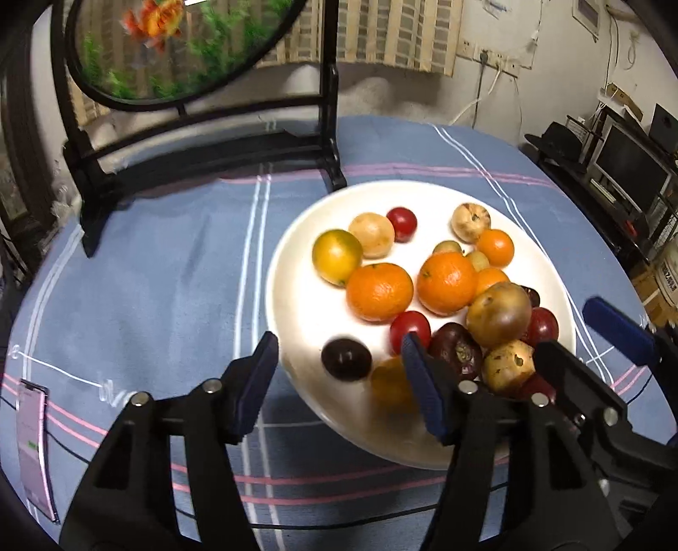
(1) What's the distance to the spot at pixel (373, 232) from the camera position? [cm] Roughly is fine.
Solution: About 20 cm
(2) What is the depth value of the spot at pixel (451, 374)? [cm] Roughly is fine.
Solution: About 8 cm
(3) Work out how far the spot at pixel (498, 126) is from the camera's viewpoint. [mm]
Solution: About 866 mm
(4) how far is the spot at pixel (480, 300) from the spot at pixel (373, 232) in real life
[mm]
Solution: About 96 mm
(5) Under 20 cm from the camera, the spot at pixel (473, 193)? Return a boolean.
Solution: False
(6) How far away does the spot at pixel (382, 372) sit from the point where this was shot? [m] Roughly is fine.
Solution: About 0.13 m
